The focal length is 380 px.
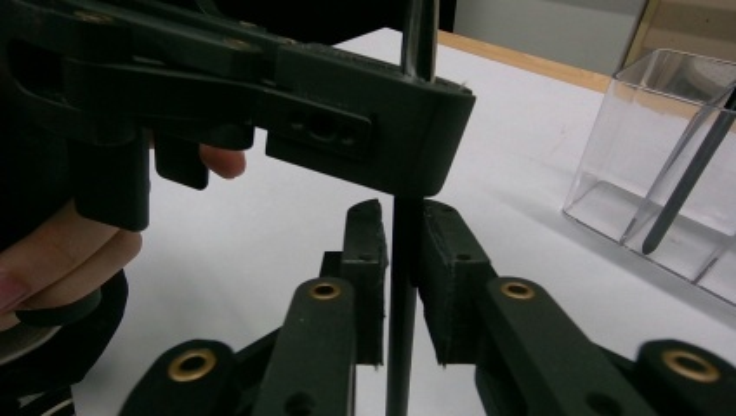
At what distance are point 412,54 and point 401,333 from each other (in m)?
0.066

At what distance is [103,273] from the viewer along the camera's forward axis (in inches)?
5.02

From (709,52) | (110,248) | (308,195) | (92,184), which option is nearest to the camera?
(92,184)

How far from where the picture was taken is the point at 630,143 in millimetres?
208

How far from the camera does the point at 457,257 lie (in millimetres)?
73

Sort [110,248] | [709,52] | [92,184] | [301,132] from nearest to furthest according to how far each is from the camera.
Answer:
[301,132]
[92,184]
[110,248]
[709,52]

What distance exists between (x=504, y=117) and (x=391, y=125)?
1.130 ft

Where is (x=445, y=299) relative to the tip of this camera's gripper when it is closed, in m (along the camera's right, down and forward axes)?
(0.007, 0.012, -0.038)

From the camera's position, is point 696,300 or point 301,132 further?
point 696,300

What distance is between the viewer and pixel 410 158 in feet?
0.218

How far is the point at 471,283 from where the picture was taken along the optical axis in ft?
0.238

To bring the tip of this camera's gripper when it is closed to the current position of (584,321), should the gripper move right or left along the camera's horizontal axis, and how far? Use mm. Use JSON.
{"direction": "right", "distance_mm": 110}

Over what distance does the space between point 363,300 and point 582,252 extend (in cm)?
21.8

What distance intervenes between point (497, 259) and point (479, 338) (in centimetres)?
18.2

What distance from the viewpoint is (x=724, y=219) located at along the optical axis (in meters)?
0.190

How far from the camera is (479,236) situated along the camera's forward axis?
25.8cm

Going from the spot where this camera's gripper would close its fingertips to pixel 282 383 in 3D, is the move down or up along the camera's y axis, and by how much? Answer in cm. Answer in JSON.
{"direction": "down", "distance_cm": 1.6}

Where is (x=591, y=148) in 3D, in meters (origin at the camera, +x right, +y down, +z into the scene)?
(0.137, -0.036, 0.229)

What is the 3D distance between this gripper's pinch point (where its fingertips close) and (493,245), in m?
0.160

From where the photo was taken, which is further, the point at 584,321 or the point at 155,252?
the point at 155,252

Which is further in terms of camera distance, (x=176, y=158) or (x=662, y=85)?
(x=662, y=85)

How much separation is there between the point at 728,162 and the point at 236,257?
10.95 inches

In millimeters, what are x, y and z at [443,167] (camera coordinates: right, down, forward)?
(14, -8, 71)

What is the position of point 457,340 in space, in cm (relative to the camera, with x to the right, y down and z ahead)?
(1.8, 2.7, 7.6)

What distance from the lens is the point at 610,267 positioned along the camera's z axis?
9.11 inches

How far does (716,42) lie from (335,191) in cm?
138.7

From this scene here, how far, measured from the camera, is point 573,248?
245 millimetres
